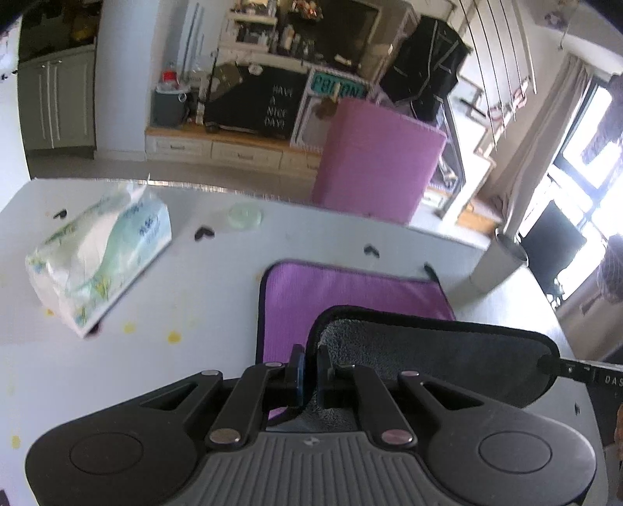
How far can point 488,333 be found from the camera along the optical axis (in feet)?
0.634

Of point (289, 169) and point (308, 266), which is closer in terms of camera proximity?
point (308, 266)

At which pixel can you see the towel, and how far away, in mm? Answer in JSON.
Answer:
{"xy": [350, 296], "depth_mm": 369}

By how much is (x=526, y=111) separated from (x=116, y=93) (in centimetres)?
340.0

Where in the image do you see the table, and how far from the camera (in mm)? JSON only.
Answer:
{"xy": [202, 288], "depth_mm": 318}

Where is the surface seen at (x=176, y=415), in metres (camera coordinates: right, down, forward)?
(-0.036, 0.035, 0.066)

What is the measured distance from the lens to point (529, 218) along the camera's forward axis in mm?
2212

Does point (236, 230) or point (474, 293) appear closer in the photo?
point (236, 230)

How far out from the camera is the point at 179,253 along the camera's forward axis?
0.339 metres

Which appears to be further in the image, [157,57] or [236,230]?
[157,57]

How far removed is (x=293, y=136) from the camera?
1.726 meters

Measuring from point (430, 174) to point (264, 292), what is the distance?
5.929 ft

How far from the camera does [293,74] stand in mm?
1435

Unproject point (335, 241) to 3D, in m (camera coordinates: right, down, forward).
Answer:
(0.039, -0.065, 0.441)

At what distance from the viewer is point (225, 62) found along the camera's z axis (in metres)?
1.344

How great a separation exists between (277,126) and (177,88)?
0.747m

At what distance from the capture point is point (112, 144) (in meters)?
1.533

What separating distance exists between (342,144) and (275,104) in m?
0.532

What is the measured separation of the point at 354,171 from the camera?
1.647m
